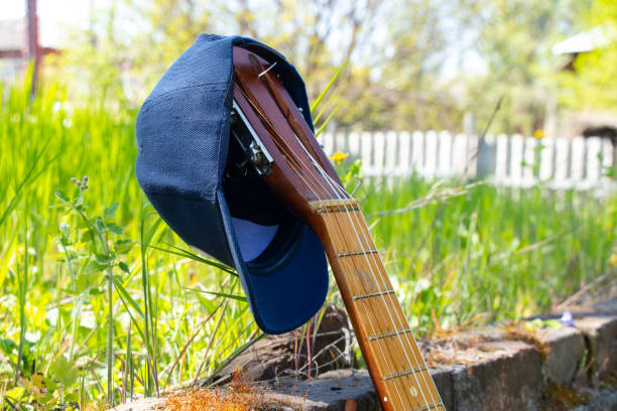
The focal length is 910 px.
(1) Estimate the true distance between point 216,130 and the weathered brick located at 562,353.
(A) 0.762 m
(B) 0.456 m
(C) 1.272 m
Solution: A
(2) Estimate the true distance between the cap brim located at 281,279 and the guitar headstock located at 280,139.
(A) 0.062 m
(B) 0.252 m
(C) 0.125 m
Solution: C
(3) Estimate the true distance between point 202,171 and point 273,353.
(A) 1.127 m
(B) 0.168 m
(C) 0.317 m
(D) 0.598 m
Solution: C
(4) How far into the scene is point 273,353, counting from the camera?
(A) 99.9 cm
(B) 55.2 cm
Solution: A
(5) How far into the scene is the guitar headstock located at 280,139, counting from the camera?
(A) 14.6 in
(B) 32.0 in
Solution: B
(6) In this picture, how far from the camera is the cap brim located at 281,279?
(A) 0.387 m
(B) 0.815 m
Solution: B
